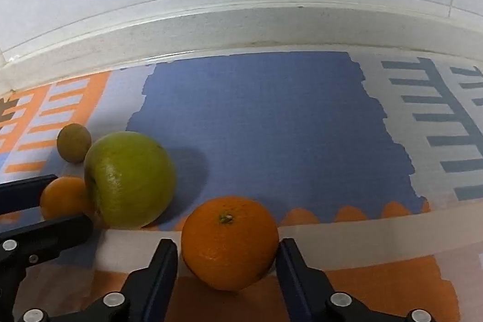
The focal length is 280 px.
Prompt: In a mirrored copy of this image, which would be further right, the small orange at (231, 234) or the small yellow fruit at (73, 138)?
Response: The small yellow fruit

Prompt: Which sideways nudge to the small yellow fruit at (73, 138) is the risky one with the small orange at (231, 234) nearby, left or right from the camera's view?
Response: Right

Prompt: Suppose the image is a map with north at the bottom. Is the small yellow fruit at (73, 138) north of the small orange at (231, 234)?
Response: No

